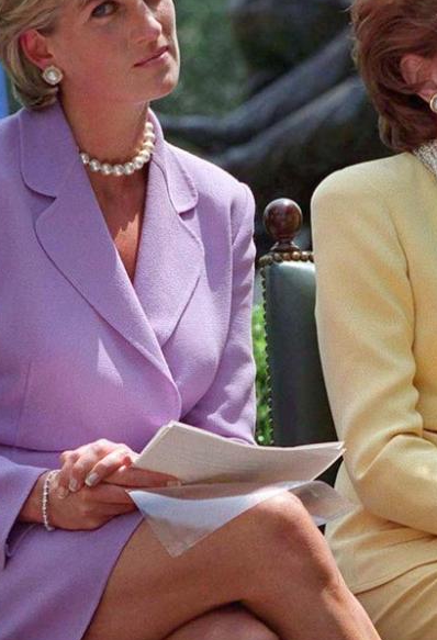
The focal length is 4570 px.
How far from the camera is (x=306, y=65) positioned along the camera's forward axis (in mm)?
20344

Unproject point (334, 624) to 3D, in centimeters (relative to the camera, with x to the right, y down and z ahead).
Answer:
(14, 38, 568)

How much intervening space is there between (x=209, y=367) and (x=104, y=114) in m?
0.40

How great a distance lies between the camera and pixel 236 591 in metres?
5.76

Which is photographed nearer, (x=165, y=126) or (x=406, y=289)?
(x=406, y=289)

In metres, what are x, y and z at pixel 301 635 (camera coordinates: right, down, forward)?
(0.10, 0.39, 5.70)

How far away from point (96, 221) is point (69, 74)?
24cm

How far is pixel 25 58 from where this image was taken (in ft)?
21.4

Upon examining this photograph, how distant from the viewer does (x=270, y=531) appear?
5.71 meters

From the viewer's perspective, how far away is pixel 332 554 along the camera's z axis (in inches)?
236

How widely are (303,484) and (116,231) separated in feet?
2.29

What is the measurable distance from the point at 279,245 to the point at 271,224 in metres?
0.10

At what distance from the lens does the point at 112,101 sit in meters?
6.51

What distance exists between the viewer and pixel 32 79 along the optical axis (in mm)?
6543

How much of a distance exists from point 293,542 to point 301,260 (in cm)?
143

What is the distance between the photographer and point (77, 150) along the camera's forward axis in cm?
652

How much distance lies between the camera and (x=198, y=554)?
5736mm

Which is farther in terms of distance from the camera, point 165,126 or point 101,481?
point 165,126

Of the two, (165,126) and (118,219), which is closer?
(118,219)

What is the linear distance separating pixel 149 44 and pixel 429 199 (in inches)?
24.7

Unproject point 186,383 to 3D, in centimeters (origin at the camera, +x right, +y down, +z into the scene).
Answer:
(-5, 9, 640)
